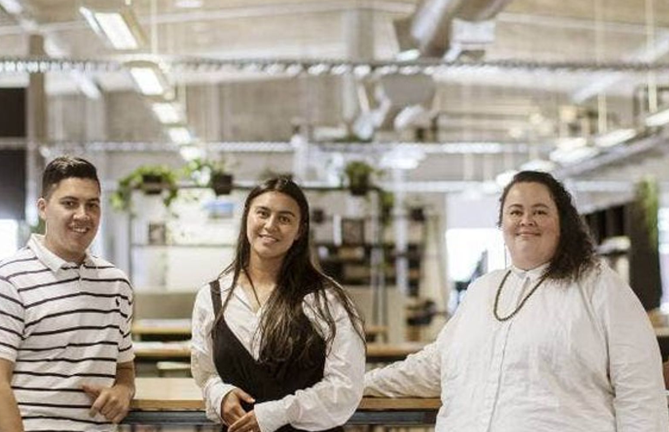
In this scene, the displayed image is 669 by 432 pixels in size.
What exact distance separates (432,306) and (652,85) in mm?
4958

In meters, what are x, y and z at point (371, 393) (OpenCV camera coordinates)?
(0.10, 0.49, 3.56)

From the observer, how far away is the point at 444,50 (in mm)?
11511

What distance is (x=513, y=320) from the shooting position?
9.60 feet

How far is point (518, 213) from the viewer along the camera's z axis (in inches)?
119

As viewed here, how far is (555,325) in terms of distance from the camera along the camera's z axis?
2.89 metres

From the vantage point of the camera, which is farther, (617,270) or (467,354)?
(617,270)

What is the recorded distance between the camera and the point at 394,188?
2336 centimetres

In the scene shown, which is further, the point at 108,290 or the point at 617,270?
the point at 617,270

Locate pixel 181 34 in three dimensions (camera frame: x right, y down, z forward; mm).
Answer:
(-2084, -2465, 17650)

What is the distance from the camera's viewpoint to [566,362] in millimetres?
2868

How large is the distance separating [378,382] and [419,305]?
412 inches

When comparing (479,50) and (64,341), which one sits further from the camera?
(479,50)

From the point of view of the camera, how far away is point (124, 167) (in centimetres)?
2407

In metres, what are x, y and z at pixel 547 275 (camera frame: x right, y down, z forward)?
(0.49, 0.14, 2.98)

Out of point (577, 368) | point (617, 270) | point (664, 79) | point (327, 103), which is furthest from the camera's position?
point (327, 103)

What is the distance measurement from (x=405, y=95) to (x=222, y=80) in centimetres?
971

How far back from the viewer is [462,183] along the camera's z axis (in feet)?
77.8

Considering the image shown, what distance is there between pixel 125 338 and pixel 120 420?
0.71 ft

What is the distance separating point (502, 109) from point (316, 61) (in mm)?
12766

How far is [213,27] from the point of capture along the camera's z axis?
18049 millimetres

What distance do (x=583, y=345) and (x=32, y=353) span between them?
132 centimetres

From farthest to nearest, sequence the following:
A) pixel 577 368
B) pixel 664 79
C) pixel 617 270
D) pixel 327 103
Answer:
pixel 327 103
pixel 664 79
pixel 617 270
pixel 577 368
